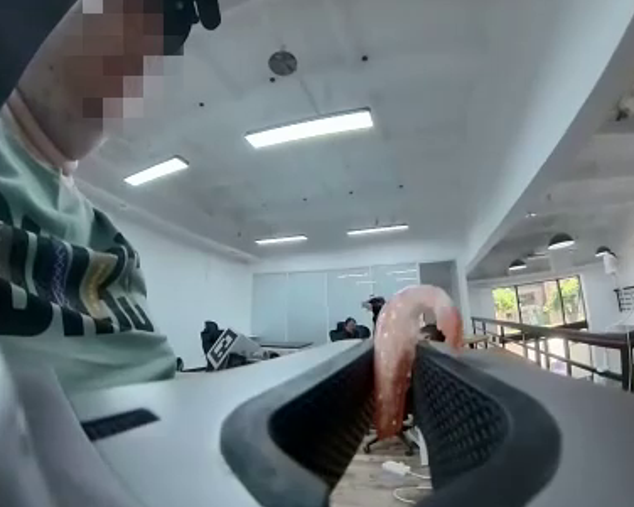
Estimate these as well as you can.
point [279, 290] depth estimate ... 6.9 m
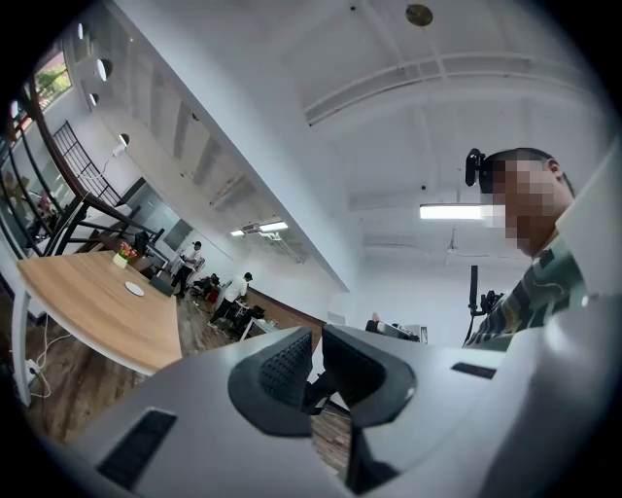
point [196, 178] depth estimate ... 4.6 m
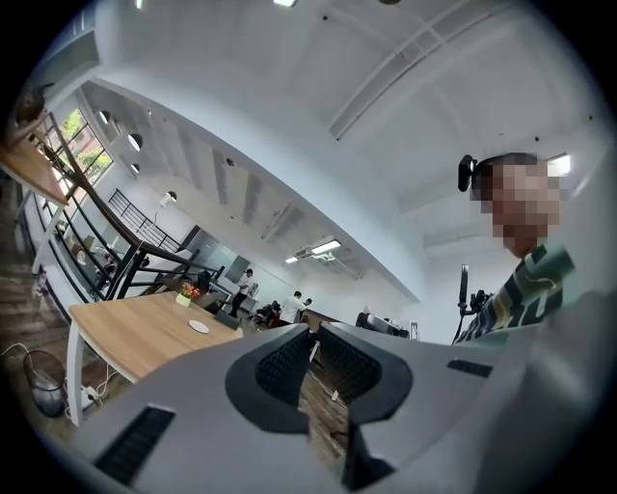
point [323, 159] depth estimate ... 1.7 m
